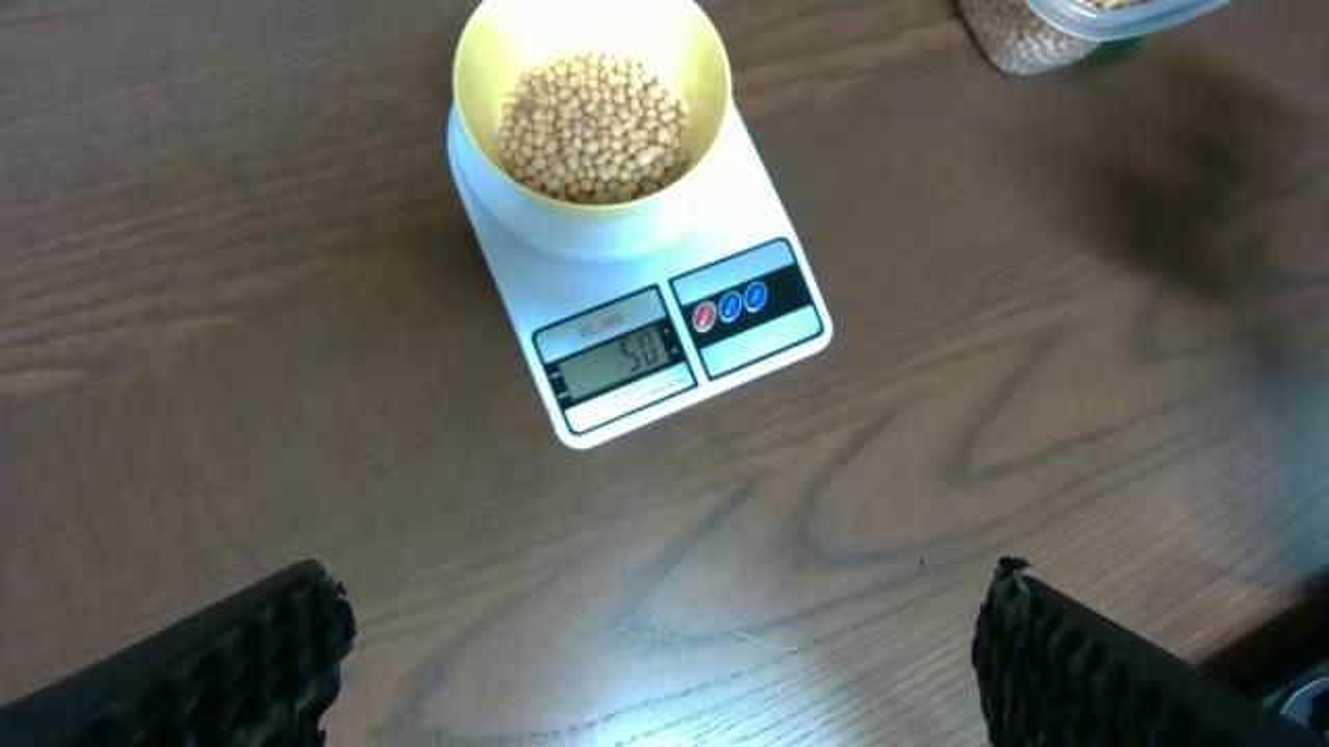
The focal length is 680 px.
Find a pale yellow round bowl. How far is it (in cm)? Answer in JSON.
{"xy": [505, 40], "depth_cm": 30.5}
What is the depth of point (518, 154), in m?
0.31
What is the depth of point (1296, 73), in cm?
43.3
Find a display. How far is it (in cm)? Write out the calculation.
Pixel: (630, 355)
Edge pixels: (566, 381), (662, 342)
Span in the image = √((662 − 566)² + (381 − 342)²) = 104 px
Real span ≈ 5.1 cm
Depth = focal length × real span ÷ span in the image = 680 × 5.1 ÷ 104 = 33.3 cm
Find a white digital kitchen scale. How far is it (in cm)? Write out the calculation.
Pixel: (661, 299)
Edge pixels: (498, 288), (767, 178)
Span in the image = √((767 − 498)² + (288 − 178)²) = 291 px
Real span ≈ 14.9 cm
Depth = focal length × real span ÷ span in the image = 680 × 14.9 ÷ 291 = 34.8 cm
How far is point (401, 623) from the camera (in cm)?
31.5
